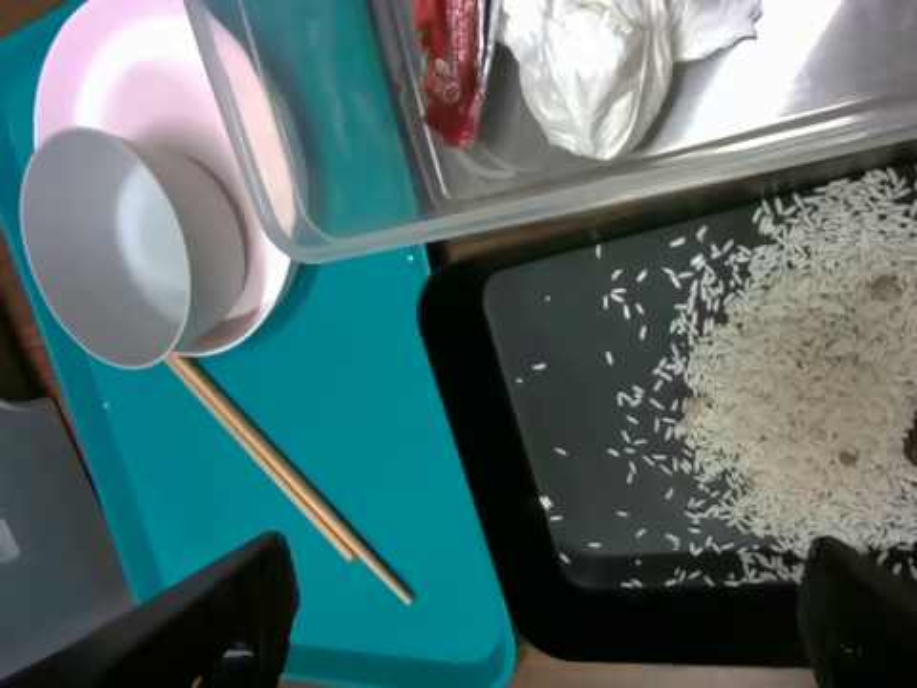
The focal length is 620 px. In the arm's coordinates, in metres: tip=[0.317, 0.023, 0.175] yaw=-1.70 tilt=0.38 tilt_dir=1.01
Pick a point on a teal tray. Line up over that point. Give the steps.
Teal tray: pixel (327, 379)
Going straight down, the gripper lands at: (695, 317)
Error right in the image: about -0.196 m
Error up in the image: about -0.053 m
Image right, in the arm's axes = (cos(yaw), sin(yaw)) = (cos(-1.70), sin(-1.70)) = (-0.129, -0.992)
Image up, in the arm's axes = (-sin(yaw), cos(yaw)) = (0.992, -0.129)
Move = error right * image right + error up * image up = -0.196 * (-0.129, -0.992) + (-0.053) * (0.992, -0.129) = (-0.027, 0.201) m
Goal = tip + move = (0.317, 0.023) + (-0.027, 0.201) = (0.290, 0.224) m
Distance to move = sqrt((-0.027)^2 + 0.201^2) = 0.203 m
Lined up before moving (within 0.02 m)? 0.203 >= 0.02, so no
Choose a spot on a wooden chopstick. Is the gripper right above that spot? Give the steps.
Wooden chopstick: pixel (302, 494)
Going straight down, the gripper lands at: (695, 317)
Error right in the image: about -0.216 m
Error up in the image: about -0.124 m
Image right, in the arm's axes = (cos(yaw), sin(yaw)) = (cos(-1.70), sin(-1.70)) = (-0.129, -0.992)
Image up, in the arm's axes = (-sin(yaw), cos(yaw)) = (0.992, -0.129)
Move = error right * image right + error up * image up = -0.216 * (-0.129, -0.992) + (-0.124) * (0.992, -0.129) = (-0.095, 0.230) m
Goal = tip + move = (0.317, 0.023) + (-0.095, 0.230) = (0.222, 0.253) m
Distance to move = sqrt((-0.095)^2 + 0.230^2) = 0.249 m
Lined up (within 0.02 m)? 0.249 >= 0.02, so no
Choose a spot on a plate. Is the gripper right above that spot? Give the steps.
Plate: pixel (123, 86)
Going straight down, the gripper lands at: (695, 317)
Error right in the image: about -0.309 m
Error up in the image: about 0.102 m
Image right, in the arm's axes = (cos(yaw), sin(yaw)) = (cos(-1.70), sin(-1.70)) = (-0.129, -0.992)
Image up, in the arm's axes = (-sin(yaw), cos(yaw)) = (0.992, -0.129)
Move = error right * image right + error up * image up = -0.309 * (-0.129, -0.992) + 0.102 * (0.992, -0.129) = (0.141, 0.293) m
Goal = tip + move = (0.317, 0.023) + (0.141, 0.293) = (0.458, 0.316) m
Distance to move = sqrt(0.141^2 + 0.293^2) = 0.325 m
Lined up (within 0.02 m)? 0.325 >= 0.02, so no
